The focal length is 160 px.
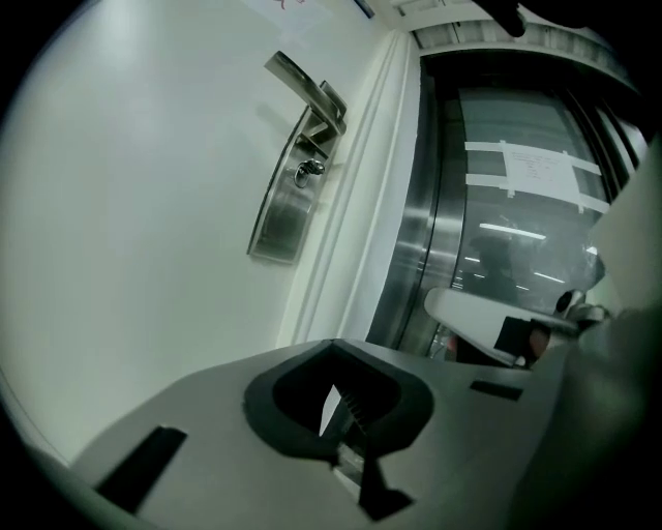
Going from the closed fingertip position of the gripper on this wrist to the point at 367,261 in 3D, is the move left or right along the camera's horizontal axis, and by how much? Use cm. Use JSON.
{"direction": "right", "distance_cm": 6.1}

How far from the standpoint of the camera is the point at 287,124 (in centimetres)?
17.5

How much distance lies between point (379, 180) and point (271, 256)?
24.1cm

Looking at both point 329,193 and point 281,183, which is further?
point 329,193

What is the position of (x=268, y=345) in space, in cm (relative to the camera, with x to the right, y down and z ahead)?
(-10.3, 13.5, 22.9)

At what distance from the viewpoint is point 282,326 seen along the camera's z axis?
0.783ft

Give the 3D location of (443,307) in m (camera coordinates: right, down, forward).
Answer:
(0.076, 0.030, 0.090)

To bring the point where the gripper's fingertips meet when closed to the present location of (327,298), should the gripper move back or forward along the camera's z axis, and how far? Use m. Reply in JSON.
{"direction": "forward", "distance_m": 0.142}

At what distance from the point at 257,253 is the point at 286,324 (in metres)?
0.12

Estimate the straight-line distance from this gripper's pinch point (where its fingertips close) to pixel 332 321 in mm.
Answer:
161

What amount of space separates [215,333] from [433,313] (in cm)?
24.4

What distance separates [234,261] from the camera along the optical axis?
175mm

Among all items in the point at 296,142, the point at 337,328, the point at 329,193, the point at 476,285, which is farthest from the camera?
the point at 476,285

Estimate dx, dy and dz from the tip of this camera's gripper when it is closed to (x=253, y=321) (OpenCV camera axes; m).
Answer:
(-0.121, 0.032, 0.098)

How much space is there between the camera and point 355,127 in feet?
0.77

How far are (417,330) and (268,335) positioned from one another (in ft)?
1.55

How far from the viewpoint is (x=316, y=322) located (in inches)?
9.71

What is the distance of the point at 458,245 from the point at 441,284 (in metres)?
0.14

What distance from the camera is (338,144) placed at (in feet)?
0.76

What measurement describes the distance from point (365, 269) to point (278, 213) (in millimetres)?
179

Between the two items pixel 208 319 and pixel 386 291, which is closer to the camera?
pixel 208 319

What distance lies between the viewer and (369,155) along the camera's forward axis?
10.11 inches

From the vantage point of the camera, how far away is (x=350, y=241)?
261 millimetres

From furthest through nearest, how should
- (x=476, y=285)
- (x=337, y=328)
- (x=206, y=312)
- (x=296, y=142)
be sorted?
(x=476, y=285) → (x=337, y=328) → (x=296, y=142) → (x=206, y=312)

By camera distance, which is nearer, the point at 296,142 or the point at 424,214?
the point at 296,142

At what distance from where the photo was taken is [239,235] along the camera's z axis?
0.17m

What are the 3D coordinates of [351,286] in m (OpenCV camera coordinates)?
(0.036, 0.041, 0.275)
